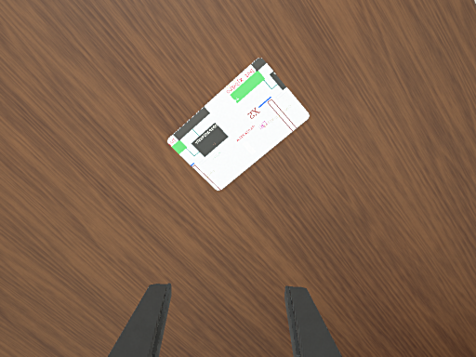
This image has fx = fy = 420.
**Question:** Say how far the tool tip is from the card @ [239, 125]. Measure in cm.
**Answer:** 15.5 cm, roughly.

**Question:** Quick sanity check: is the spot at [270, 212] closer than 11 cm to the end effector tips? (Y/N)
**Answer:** N

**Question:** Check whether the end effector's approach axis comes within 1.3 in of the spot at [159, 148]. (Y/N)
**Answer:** N

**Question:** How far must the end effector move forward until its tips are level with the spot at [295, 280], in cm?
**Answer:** That'd be 15.9 cm.

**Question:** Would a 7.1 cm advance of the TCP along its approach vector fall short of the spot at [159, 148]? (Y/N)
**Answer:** Y

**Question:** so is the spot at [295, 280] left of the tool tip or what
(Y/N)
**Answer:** N

